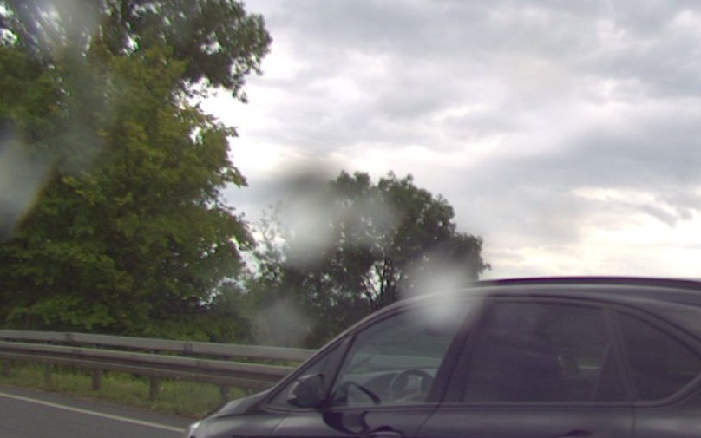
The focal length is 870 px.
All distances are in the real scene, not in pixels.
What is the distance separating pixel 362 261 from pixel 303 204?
4.54 metres

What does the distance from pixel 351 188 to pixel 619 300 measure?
128 feet

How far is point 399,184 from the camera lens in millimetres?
42204

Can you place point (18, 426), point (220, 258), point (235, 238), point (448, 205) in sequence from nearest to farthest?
point (18, 426) → point (235, 238) → point (220, 258) → point (448, 205)

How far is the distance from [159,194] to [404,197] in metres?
17.4

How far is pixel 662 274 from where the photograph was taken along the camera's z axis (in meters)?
2.90

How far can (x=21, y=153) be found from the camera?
81.3 feet

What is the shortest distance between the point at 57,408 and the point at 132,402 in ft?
3.86

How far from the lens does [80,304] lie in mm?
25319

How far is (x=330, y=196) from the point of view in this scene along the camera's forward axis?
4214cm

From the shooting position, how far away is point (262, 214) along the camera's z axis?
2027 inches

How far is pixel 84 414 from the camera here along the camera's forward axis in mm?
12293

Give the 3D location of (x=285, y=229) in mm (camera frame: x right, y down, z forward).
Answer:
(-3645, 650, 53422)

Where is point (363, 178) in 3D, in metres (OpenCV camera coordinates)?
(0.72, -1.87, 42.24)

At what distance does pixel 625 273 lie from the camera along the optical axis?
2.85m

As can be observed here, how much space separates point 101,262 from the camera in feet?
87.2

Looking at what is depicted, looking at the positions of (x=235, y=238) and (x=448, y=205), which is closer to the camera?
(x=235, y=238)

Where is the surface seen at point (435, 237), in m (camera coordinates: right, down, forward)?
(4.14, 0.85, 41.33)

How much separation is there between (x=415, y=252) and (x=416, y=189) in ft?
12.3

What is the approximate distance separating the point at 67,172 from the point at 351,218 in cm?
1730

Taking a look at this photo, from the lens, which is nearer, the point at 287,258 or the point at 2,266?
the point at 2,266

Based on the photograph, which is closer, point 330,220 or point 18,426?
point 18,426

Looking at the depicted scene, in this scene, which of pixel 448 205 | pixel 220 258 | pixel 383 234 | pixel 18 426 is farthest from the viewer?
pixel 448 205
